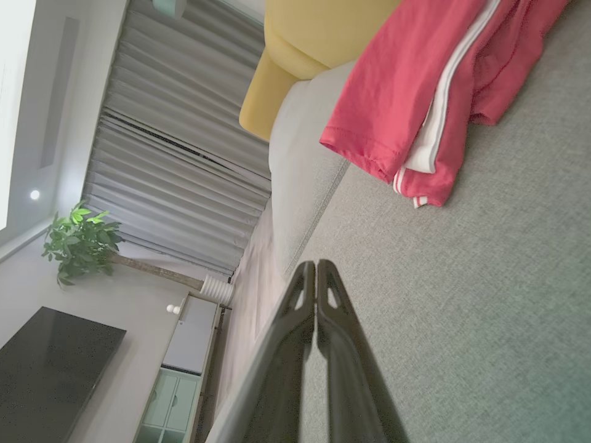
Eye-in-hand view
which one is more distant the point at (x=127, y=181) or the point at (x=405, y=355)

The point at (x=127, y=181)

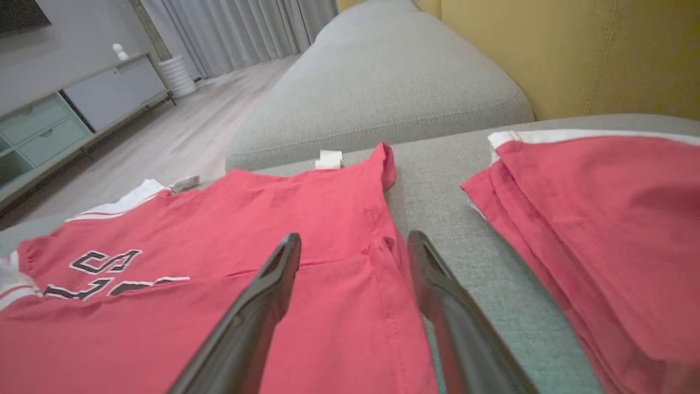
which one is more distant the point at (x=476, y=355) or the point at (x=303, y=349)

The point at (x=303, y=349)

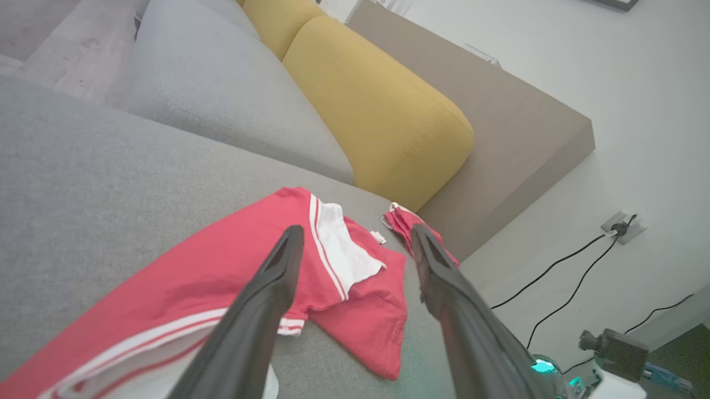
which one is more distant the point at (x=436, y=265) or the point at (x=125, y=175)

The point at (x=125, y=175)

